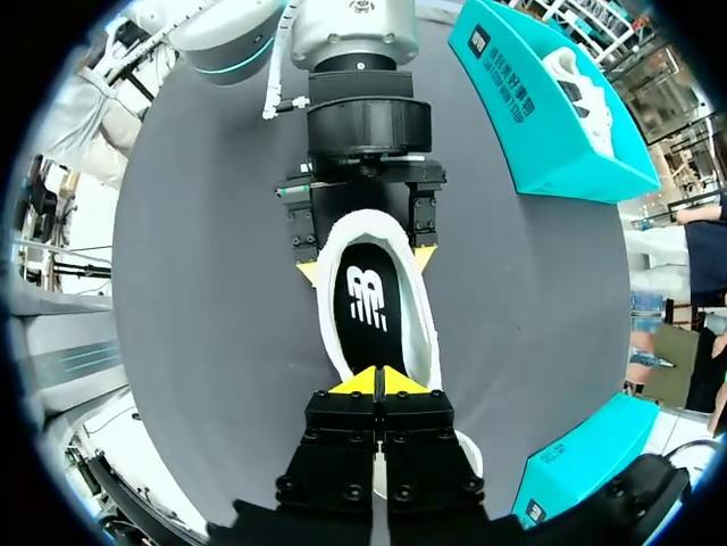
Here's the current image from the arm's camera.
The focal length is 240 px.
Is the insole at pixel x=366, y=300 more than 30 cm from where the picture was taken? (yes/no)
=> no
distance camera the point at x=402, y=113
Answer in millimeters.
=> 88 mm
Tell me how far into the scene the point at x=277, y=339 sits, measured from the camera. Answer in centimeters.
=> 23.3 cm
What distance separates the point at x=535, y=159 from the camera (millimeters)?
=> 216 mm
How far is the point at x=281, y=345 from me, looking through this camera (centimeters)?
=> 23.3 cm
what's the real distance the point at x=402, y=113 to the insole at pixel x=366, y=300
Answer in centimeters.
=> 15.2 cm
